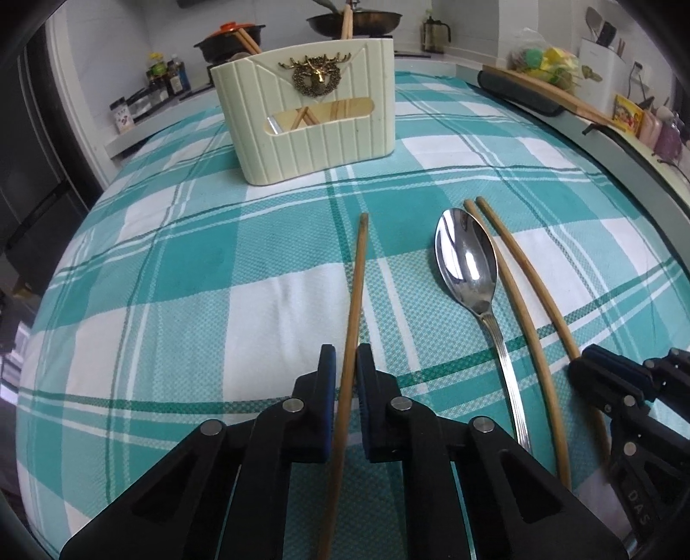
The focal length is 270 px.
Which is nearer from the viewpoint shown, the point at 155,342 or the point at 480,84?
the point at 155,342

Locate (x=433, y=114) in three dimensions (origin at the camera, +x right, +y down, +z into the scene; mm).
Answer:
(136, -256, 323)

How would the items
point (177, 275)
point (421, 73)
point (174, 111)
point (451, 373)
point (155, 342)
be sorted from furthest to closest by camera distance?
point (421, 73), point (174, 111), point (177, 275), point (155, 342), point (451, 373)

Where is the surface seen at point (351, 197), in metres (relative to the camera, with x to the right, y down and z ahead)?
(0.007, -0.069, 0.202)

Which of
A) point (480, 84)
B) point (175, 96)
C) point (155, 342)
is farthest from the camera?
point (175, 96)

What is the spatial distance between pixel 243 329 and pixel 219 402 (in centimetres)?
4.4

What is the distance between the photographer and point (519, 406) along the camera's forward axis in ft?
0.322

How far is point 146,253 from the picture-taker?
0.633 ft

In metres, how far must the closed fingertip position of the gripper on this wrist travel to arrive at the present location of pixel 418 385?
0.041

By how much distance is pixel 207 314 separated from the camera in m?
0.149

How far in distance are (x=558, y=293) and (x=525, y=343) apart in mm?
53

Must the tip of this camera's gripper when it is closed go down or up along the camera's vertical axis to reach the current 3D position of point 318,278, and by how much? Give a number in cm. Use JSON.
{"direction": "up", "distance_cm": 3.9}

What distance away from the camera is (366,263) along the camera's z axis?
0.528ft

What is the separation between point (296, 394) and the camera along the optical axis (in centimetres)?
8.8

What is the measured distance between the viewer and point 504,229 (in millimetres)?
166

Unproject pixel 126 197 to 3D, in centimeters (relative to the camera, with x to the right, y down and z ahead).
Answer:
(-32.4, -13.1, 28.4)

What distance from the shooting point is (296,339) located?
134mm

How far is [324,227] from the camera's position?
0.183m

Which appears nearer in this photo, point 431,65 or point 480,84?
point 480,84

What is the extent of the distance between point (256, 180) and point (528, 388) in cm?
25.9

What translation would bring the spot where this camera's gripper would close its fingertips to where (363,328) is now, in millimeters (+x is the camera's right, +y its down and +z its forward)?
(11, -13, 4)

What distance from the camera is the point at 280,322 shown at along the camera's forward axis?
0.141 m

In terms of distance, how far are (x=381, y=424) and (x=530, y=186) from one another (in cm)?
25.8

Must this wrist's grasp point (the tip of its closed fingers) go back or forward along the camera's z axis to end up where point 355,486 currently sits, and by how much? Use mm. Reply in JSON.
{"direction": "back", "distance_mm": 42}

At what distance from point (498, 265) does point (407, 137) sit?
20.3 centimetres

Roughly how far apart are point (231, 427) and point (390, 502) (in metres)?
0.072
